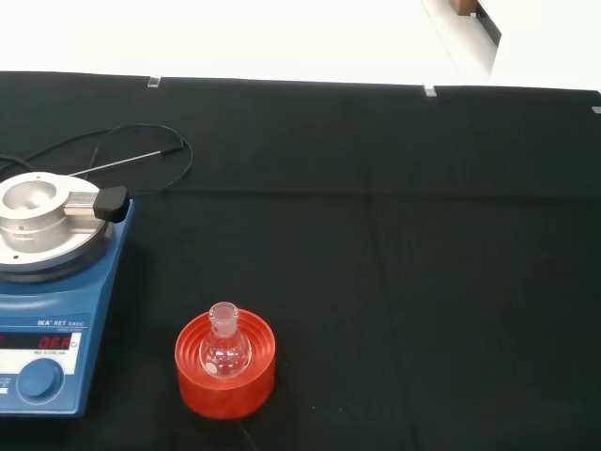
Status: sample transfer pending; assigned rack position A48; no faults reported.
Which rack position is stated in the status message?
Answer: A48
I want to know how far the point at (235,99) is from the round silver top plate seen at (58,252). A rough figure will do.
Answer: 51 centimeters
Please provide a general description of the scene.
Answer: The scene shows laboratory equipment arranged on a surface covered in black material, with a bright white area behind it. A blue appliance with a silver metal top and a dark cable stands at the left edge, and a small glass flask rests in a red round holder near the bottom. The right side of the dark surface is largely empty.
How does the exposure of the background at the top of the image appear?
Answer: Very bright and overexposed
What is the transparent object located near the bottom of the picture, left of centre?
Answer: A small glass flask
